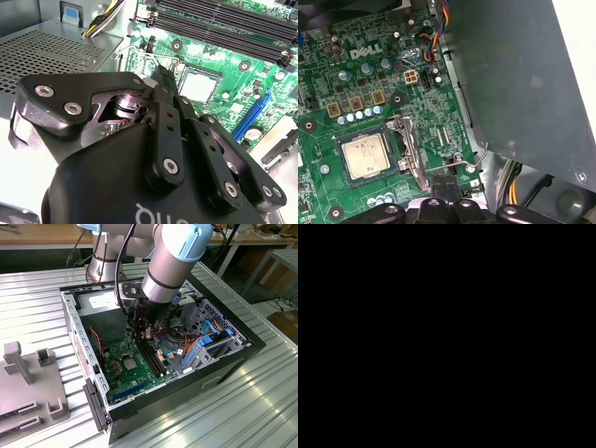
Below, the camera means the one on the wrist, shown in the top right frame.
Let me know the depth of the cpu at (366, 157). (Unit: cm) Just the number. 20.8
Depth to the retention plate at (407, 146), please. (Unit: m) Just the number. 0.219
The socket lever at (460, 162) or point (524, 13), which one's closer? point (524, 13)
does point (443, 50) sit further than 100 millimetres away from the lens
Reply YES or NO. YES
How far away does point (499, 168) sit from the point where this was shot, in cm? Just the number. 24.6
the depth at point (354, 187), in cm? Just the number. 21.2
